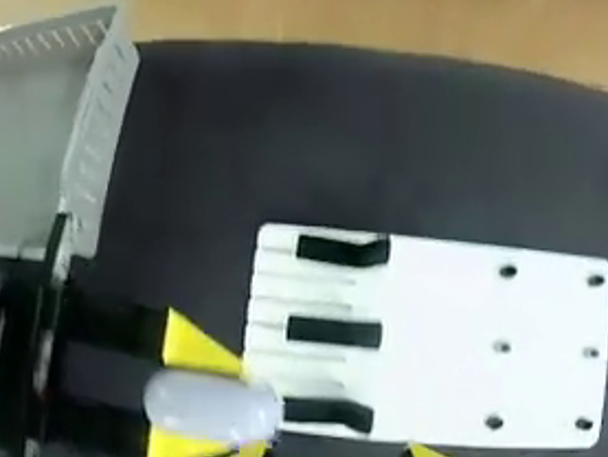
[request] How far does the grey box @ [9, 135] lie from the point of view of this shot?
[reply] Roughly 450 millimeters from the viewpoint.
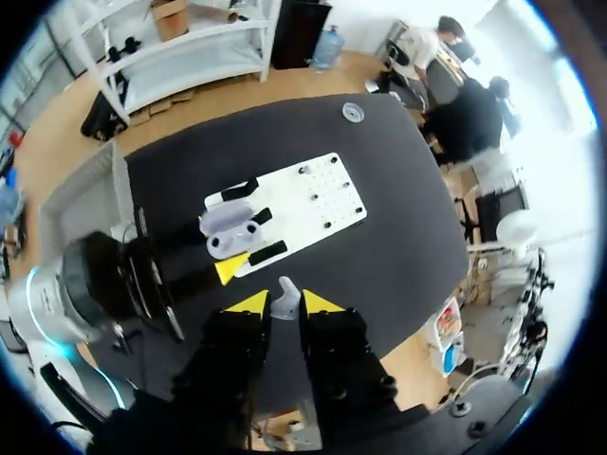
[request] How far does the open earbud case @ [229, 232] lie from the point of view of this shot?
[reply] Roughly 166 millimeters from the viewpoint.
